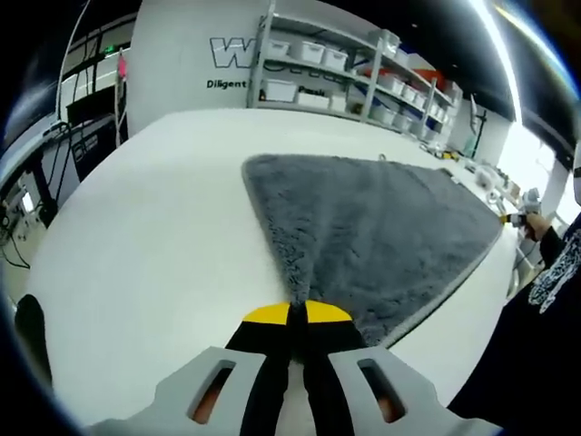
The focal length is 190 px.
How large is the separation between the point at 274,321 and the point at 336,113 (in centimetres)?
272.3

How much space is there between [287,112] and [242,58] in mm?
1790

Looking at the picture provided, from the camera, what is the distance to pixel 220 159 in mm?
300

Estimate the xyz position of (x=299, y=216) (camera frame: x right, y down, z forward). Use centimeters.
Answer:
(0.5, -0.1, 20.3)

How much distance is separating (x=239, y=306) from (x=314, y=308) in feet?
0.168

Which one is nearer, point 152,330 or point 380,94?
point 152,330

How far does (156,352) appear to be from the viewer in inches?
2.83

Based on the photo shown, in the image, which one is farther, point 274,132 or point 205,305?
point 274,132

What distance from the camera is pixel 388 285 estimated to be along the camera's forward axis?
14.4cm

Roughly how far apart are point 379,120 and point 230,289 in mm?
3289

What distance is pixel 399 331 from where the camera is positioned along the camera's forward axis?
0.358 ft

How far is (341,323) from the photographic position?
84 millimetres

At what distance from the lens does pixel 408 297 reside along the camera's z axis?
134mm

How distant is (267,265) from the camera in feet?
0.484

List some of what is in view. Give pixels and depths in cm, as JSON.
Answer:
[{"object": "grey towel", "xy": [381, 227], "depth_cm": 21.1}]

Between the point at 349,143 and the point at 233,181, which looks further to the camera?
the point at 349,143

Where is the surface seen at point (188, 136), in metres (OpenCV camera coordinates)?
(-0.266, -0.204, 0.402)

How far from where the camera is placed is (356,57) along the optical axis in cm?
211.7
